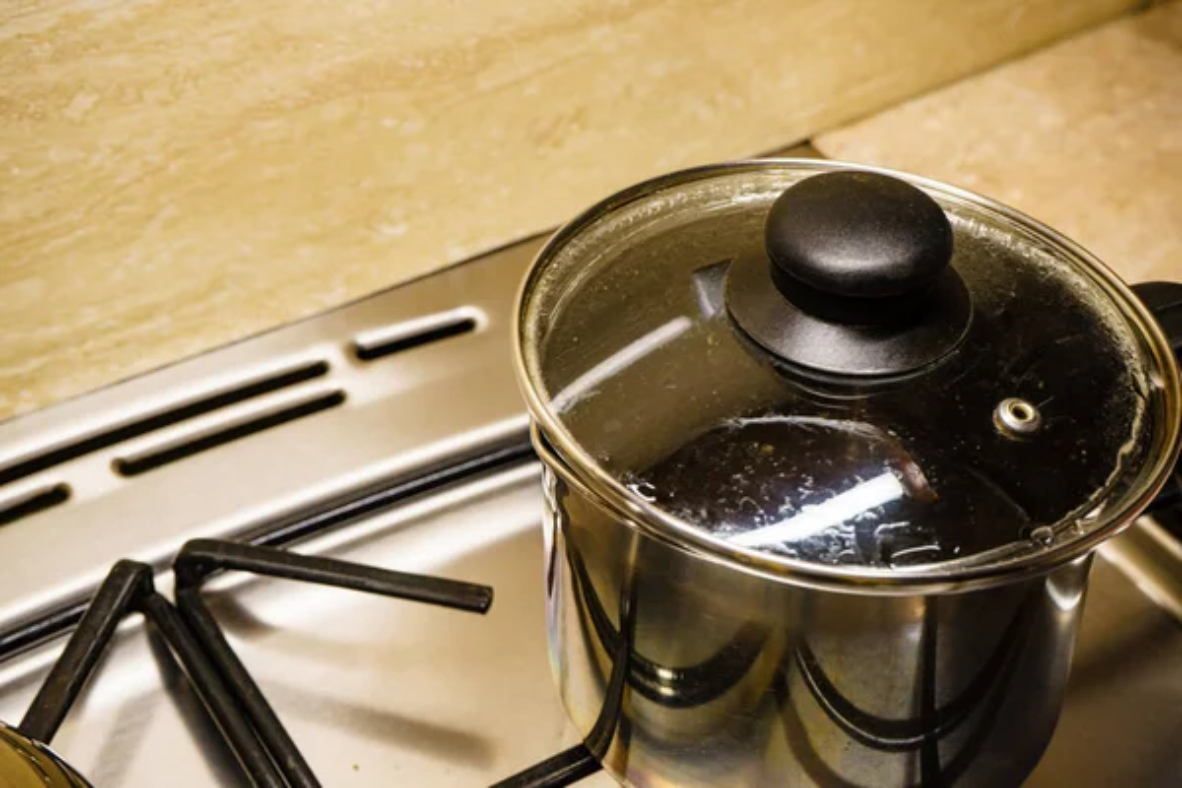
A ruler laid along the transparent glass lid near (x=840, y=440) would read about 168 mm.
The actual distance between the transparent glass lid near (x=840, y=440) and the pot rim near (x=814, y=572) is close to 51 mm.
A straight line from the stove vent slot near (x=225, y=428) to the black knob handle near (x=852, y=280) would be 261 mm long.
The true width of the black knob handle near (x=852, y=280) is 61 mm.
The physical length of the stove vent slot near (x=225, y=428) comes to roughly 82 mm.
The estimated depth of the stove vent slot near (x=225, y=428) from the camera is 610 mm.
Taking its longest dimension, the pot rim near (x=814, y=572) measures about 153 mm.
